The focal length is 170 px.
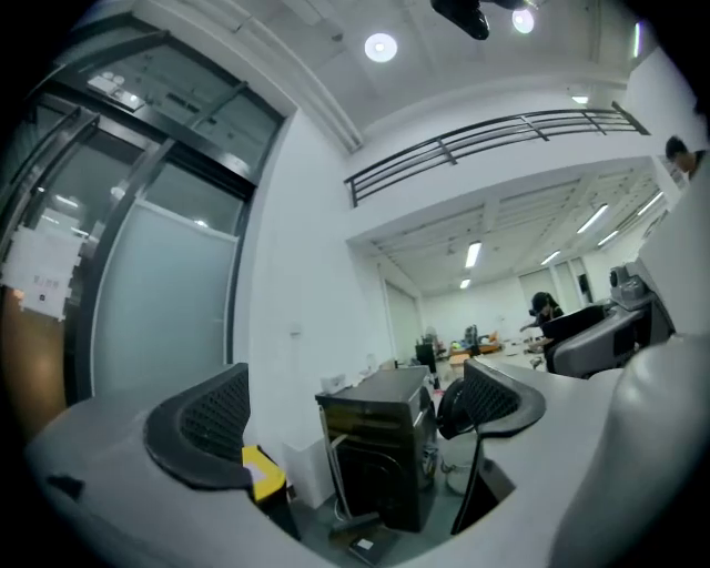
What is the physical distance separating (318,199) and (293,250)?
3.026ft

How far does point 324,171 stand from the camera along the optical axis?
86.35 inches

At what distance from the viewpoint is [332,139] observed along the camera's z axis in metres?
2.707

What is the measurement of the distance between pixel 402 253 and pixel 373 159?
1928mm

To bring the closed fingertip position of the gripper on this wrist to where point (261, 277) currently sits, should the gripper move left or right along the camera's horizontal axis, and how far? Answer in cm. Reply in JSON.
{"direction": "left", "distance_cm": 66.6}

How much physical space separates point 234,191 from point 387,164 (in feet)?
7.408

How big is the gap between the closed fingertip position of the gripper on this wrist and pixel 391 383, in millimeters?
905

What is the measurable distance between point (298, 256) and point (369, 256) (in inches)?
66.19

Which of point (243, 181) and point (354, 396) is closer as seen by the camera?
point (354, 396)

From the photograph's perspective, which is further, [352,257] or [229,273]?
[352,257]

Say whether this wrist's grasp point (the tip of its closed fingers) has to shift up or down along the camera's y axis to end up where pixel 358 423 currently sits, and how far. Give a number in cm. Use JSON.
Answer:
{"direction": "down", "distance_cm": 56.9}

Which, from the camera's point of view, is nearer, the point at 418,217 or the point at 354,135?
the point at 418,217

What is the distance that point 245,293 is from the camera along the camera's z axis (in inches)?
38.34

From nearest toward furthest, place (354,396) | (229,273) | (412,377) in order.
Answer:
(354,396), (412,377), (229,273)

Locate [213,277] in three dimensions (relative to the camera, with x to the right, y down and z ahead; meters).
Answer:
(-1.066, -0.043, 1.004)

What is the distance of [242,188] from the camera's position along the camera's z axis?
131.3cm

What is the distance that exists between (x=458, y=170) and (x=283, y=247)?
6.870ft

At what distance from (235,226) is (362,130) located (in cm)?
320.7

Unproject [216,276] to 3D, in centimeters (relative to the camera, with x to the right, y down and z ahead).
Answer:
(-105.4, -5.2, 102.7)

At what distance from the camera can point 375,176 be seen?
8.044 feet

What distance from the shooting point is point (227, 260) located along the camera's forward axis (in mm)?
1129

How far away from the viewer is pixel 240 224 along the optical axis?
1.288m

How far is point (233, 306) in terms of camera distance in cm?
104.2

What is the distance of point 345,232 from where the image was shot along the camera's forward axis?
226.1cm

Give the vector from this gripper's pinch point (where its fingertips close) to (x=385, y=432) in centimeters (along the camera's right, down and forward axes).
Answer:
(10.0, 56.3, 45.0)

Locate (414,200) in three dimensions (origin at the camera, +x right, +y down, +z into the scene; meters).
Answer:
(0.650, -0.995, 1.827)

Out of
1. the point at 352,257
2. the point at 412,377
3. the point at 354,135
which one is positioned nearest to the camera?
the point at 412,377
